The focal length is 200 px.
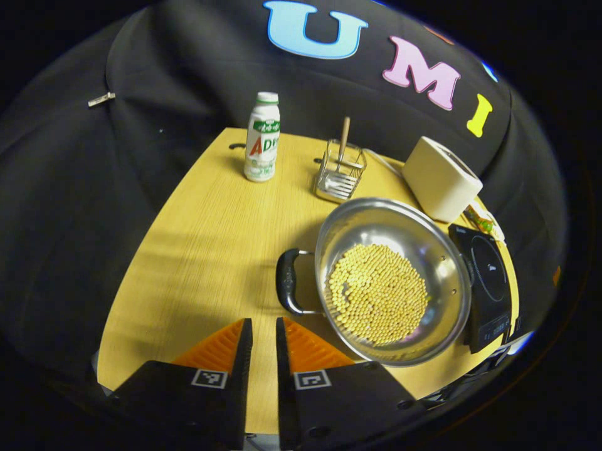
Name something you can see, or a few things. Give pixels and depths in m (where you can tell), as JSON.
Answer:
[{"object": "wire rack", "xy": [340, 172]}, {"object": "white bottle", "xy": [262, 138], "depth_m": 0.304}, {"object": "steel pot", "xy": [366, 210], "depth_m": 0.306}, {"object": "black induction cooktop", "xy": [485, 276]}]

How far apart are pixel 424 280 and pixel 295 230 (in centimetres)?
26.1

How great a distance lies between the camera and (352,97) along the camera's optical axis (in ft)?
1.75

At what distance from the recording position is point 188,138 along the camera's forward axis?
565 millimetres

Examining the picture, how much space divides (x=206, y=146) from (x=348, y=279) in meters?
0.66

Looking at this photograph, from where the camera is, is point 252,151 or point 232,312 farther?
point 252,151

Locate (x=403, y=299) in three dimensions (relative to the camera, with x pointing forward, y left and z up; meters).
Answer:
(0.275, -0.172, -0.130)

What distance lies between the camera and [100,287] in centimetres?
38.0

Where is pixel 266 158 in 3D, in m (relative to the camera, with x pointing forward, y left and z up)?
(0.339, 0.059, 0.139)

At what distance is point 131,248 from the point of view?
52.1 cm

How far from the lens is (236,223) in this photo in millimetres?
298

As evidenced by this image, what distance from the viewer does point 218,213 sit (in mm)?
302

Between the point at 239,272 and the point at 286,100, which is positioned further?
the point at 286,100

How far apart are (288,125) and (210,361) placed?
712 mm

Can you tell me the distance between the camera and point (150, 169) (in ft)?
1.76

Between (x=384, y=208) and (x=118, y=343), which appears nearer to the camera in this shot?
(x=118, y=343)

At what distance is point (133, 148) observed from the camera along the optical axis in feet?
1.47

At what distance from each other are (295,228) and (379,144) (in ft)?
1.96
